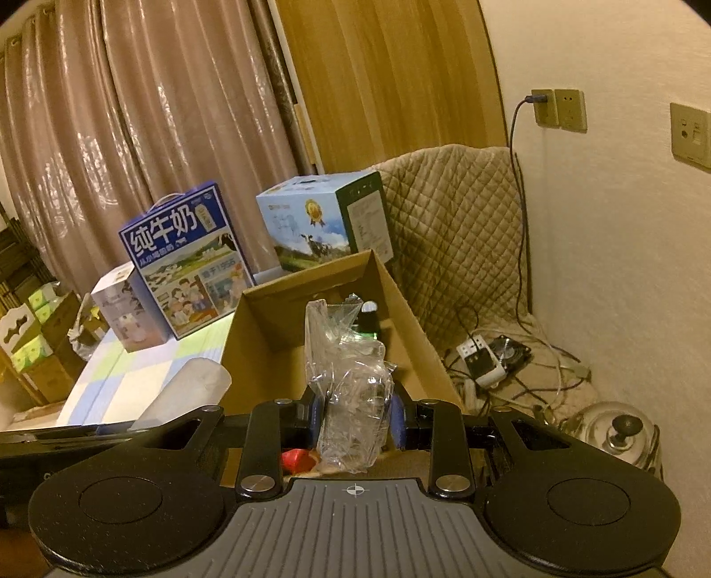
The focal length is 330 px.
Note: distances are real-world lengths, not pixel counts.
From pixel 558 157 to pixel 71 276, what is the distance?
2.417 m

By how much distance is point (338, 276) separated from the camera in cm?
50.3

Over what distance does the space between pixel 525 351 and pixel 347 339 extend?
79.3 cm

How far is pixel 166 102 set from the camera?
3.999ft

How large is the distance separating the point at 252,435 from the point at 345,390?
5.3 cm

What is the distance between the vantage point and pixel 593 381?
682 millimetres

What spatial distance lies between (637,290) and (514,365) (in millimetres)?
375

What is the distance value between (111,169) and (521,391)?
6.602ft

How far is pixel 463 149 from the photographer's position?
73.2cm

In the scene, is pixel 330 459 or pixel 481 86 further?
pixel 481 86

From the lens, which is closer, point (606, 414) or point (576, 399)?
point (606, 414)

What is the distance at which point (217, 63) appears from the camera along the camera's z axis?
1.170 metres

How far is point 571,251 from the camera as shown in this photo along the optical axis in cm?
67.1

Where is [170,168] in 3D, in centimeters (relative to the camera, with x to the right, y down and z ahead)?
(-93.2, -71.3, 141.5)

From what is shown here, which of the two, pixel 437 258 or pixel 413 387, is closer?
pixel 413 387

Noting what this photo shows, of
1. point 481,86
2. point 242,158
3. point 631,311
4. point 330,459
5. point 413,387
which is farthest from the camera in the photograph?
point 242,158

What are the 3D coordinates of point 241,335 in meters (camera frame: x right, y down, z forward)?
(-0.154, 0.037, 0.442)

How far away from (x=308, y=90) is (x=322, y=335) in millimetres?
722

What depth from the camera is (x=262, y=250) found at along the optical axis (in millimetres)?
1611

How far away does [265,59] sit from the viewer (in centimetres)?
119.1

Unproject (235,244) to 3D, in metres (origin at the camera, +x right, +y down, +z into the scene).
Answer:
(-0.248, -0.133, 0.667)

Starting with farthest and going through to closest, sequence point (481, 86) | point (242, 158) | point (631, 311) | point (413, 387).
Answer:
point (242, 158)
point (481, 86)
point (631, 311)
point (413, 387)

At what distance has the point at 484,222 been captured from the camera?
2.644 ft
